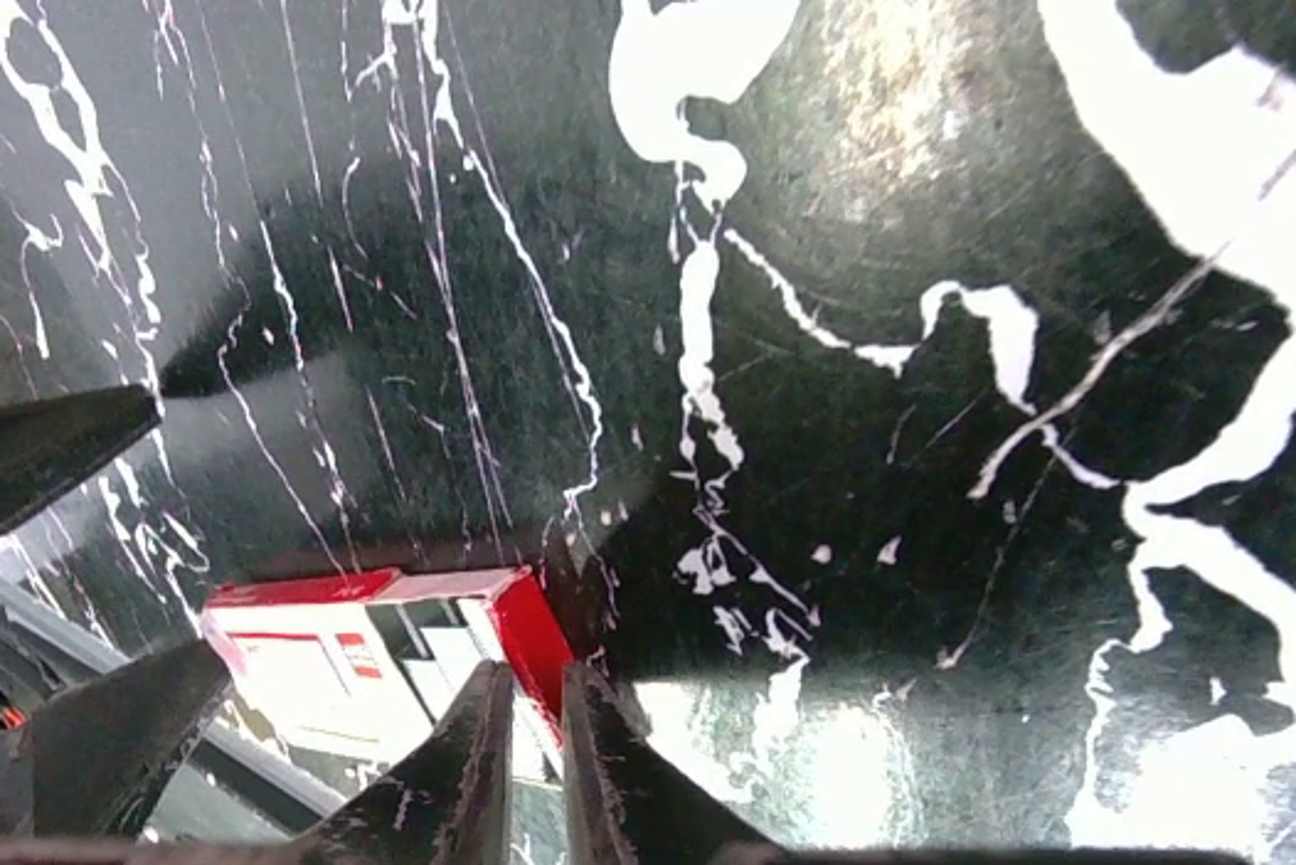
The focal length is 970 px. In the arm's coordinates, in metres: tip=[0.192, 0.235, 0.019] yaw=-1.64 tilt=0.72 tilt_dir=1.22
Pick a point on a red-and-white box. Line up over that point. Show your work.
Red-and-white box: at (353, 664)
Going straight down, the gripper lands at: (540, 690)
Offset right in the image: about -0.044 m
Offset up in the image: about -0.020 m, ignoring height (the point only appears above the landing spot because of the viewpoint)
Image right, in the arm's axes = (cos(yaw), sin(yaw)) = (cos(-1.64), sin(-1.64)) = (-0.069, -0.998)
Image up, in the arm's axes = (-sin(yaw), cos(yaw)) = (0.998, -0.069)
Move = offset right * image right + offset up * image up = -0.044 * (-0.069, -0.998) + (-0.020) * (0.998, -0.069) = (-0.017, 0.045) m
New position = tip + move = (0.192, 0.235) + (-0.017, 0.045) = (0.175, 0.280) m
Length of the move = sqrt((-0.017)^2 + 0.045^2) = 0.048 m
Lined up before moving (within 0.02 m)? 0.048 >= 0.02, so no
